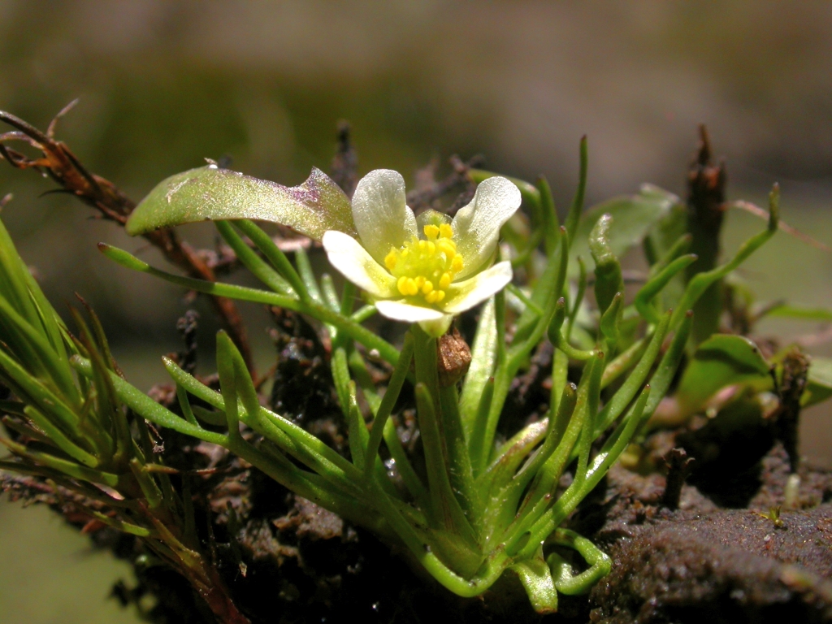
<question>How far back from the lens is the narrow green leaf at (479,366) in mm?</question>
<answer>54 mm.</answer>
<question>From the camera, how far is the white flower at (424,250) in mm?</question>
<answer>44 mm.</answer>
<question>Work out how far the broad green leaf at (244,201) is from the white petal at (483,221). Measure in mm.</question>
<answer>12 mm.</answer>
